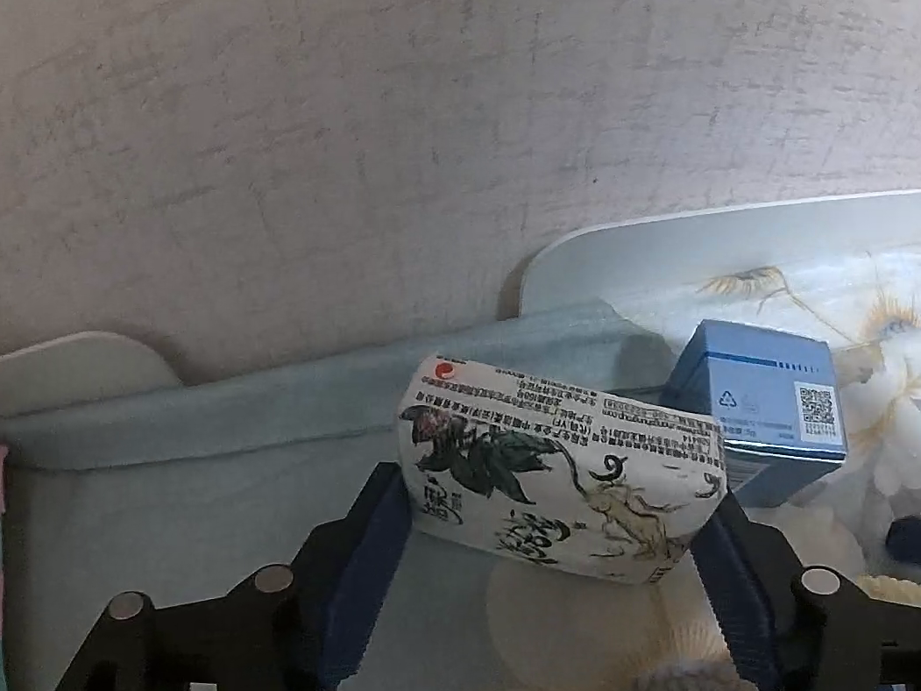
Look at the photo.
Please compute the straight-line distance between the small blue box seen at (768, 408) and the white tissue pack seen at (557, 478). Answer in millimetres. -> Roughly 61 mm
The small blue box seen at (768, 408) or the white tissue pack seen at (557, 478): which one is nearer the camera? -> The white tissue pack
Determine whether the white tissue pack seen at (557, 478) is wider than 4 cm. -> Yep
